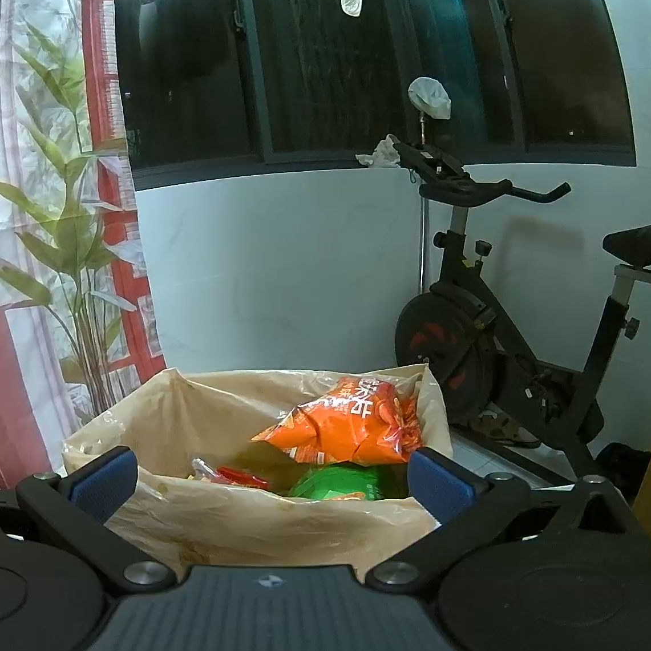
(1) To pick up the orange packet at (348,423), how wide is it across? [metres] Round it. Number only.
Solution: 0.07
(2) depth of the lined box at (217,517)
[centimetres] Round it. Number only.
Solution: 26
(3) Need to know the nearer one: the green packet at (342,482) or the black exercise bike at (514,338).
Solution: green packet
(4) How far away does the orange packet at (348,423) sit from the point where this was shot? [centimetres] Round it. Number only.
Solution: 31
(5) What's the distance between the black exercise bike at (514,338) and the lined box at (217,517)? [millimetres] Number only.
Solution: 1108
